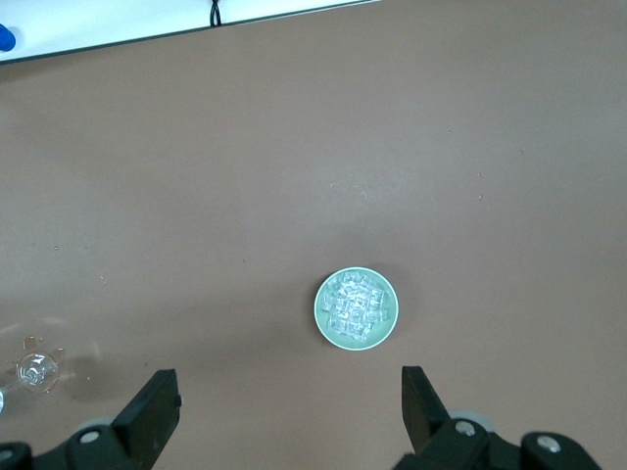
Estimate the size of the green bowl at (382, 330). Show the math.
Physical size ≈ 13.5 cm
Edges: (313, 308), (398, 308)
Size in pixels = 398 - 313 = 85 px
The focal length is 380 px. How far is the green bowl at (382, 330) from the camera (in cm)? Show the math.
Distance = focal length * physical size / size in pixels = 380 * 13.5 / 85 = 60.4 cm
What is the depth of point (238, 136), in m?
0.65
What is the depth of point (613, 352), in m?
0.66
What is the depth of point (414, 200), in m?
0.65
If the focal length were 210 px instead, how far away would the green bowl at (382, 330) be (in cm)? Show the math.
Distance = focal length * physical size / size in pixels = 210 * 13.5 / 85 = 33.4 cm
